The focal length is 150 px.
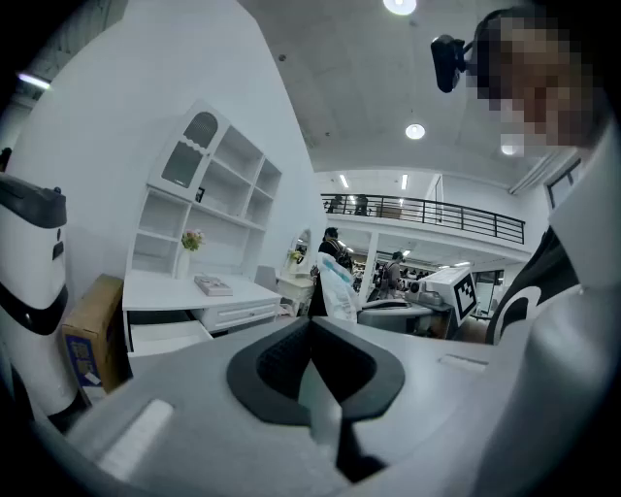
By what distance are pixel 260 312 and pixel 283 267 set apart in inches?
47.05

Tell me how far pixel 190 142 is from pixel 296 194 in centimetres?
162.9

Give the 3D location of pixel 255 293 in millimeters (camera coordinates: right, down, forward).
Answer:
(-427, 362, 1054)

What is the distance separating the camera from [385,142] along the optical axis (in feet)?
13.44

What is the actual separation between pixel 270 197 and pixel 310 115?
457.3 centimetres

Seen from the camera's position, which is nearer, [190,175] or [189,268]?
[190,175]

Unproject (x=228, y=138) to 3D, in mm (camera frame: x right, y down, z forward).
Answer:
(-713, -934, 991)

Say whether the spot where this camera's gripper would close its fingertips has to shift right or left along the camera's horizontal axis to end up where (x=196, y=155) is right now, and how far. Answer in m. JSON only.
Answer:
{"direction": "left", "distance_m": 0.744}

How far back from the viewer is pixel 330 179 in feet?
19.77

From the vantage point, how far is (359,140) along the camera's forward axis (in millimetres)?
4433

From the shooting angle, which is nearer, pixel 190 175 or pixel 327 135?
pixel 190 175

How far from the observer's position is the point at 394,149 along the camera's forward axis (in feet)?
13.63

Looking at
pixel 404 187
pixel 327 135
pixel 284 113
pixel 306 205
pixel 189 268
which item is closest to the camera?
pixel 189 268

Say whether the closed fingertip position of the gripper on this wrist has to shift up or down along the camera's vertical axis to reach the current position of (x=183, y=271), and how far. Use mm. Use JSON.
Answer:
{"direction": "down", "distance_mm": 112}

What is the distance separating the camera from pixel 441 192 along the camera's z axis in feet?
14.30

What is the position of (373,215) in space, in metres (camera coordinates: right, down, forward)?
(2.235, -1.109, 5.009)

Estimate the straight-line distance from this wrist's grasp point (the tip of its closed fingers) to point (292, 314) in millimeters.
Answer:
1843

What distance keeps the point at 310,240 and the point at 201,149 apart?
216.1 centimetres

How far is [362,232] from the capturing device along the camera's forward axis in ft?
15.80

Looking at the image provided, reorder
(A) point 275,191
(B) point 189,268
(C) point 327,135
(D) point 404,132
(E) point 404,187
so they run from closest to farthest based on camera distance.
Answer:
(B) point 189,268
(A) point 275,191
(D) point 404,132
(C) point 327,135
(E) point 404,187

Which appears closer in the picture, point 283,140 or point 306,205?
point 283,140

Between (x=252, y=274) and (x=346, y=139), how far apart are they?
560.6 centimetres

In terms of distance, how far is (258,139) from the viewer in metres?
1.37

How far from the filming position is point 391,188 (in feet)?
17.70

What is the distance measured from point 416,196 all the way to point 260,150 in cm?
653.6

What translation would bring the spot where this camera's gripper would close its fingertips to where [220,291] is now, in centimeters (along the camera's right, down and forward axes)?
(-56.0, 22.3, 67.9)

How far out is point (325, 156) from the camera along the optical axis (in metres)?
5.31
